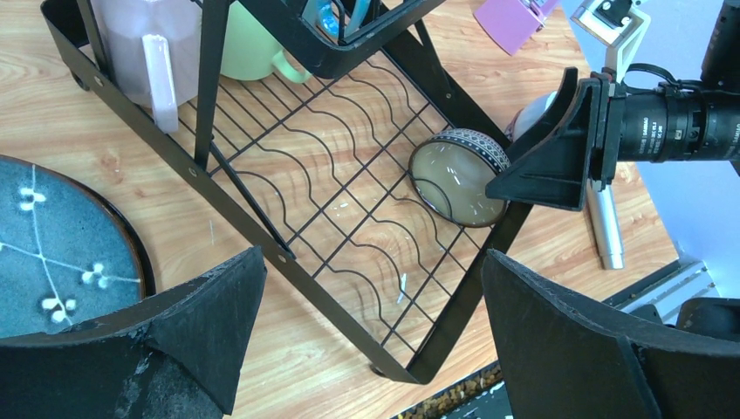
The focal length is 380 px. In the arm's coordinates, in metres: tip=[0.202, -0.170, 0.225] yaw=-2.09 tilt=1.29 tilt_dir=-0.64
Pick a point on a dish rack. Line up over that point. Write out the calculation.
Dish rack: at (291, 152)
Spot straight below the gripper: (273, 313)
Gap right in the picture: about 0.000 m
Gap up in the picture: about 0.163 m
Picture right, in the arm's axes = (cos(yaw), sin(yaw)) = (cos(-2.09), sin(-2.09)) = (-0.496, -0.868)
Picture up, in the arm's axes = (-sin(yaw), cos(yaw)) = (0.868, -0.496)
Move = gap right * picture right + gap up * picture up = 0.000 * (-0.496, -0.868) + 0.163 * (0.868, -0.496) = (0.141, -0.081) m
Target = tip + move = (0.202, -0.170) + (0.141, -0.081) = (0.343, -0.251) m
Length of the move = sqrt(0.141^2 + (-0.081)^2) = 0.163 m
Lined up already (within 0.02 m)? 0.163 >= 0.02, so no
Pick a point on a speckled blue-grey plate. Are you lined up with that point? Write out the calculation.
Speckled blue-grey plate: at (75, 268)
Spot straight below the gripper: (273, 313)
Gap right in the picture: about -0.140 m
Gap up in the picture: about 0.017 m
Picture right, in the arm's axes = (cos(yaw), sin(yaw)) = (cos(-2.09), sin(-2.09)) = (-0.496, -0.868)
Picture up, in the arm's axes = (-sin(yaw), cos(yaw)) = (0.868, -0.496)
Move = gap right * picture right + gap up * picture up = -0.140 * (-0.496, -0.868) + 0.017 * (0.868, -0.496) = (0.084, 0.113) m
Target = tip + move = (0.202, -0.170) + (0.084, 0.113) = (0.286, -0.057) m
Length of the move = sqrt(0.084^2 + 0.113^2) = 0.141 m
Lined up (within 0.02 m)? 0.141 >= 0.02, so no
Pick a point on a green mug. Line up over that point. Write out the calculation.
Green mug: at (253, 48)
Spot straight below the gripper: (273, 313)
Gap right in the picture: about -0.054 m
Gap up in the picture: about 0.226 m
Picture right, in the arm's axes = (cos(yaw), sin(yaw)) = (cos(-2.09), sin(-2.09)) = (-0.496, -0.868)
Picture up, in the arm's axes = (-sin(yaw), cos(yaw)) = (0.868, -0.496)
Move = gap right * picture right + gap up * picture up = -0.054 * (-0.496, -0.868) + 0.226 * (0.868, -0.496) = (0.223, -0.065) m
Target = tip + move = (0.202, -0.170) + (0.223, -0.065) = (0.425, -0.235) m
Length of the move = sqrt(0.223^2 + (-0.065)^2) = 0.232 m
Lined up already (within 0.02 m)? 0.232 >= 0.02, so no
